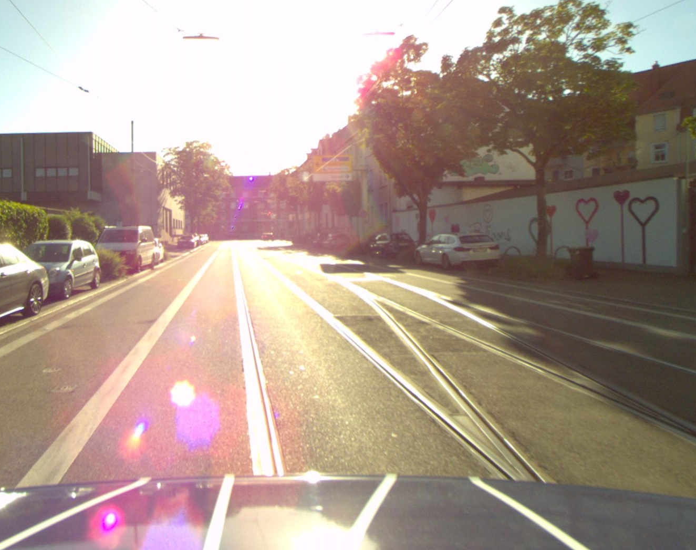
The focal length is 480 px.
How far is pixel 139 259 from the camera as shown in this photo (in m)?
18.1

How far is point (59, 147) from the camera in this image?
157 ft

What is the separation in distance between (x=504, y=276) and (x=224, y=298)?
9.88 meters

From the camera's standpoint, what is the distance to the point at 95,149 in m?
49.2

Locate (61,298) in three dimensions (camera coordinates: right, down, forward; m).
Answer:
(-6.90, 0.63, 10.25)

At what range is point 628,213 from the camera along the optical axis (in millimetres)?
17224

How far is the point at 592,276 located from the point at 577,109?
16.0ft

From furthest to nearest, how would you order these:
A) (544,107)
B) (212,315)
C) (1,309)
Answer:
(544,107) → (212,315) → (1,309)

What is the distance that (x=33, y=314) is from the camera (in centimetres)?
811

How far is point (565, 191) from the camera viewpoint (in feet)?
71.8

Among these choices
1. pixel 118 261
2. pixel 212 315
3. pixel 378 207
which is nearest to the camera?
pixel 212 315

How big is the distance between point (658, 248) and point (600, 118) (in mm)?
4368

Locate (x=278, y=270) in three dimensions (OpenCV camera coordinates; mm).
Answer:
(-2991, -162, 19294)

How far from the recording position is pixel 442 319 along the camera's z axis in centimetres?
979

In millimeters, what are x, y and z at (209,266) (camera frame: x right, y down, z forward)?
(-6834, -362, 22194)

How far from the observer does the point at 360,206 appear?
38428 mm

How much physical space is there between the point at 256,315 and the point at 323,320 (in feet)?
4.60

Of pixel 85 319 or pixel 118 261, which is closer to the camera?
pixel 85 319

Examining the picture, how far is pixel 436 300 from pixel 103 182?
53.0m

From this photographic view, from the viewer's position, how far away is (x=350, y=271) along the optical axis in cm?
1930

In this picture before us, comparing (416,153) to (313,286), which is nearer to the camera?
(313,286)

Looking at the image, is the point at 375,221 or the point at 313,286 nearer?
the point at 313,286

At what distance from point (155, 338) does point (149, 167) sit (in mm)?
53603
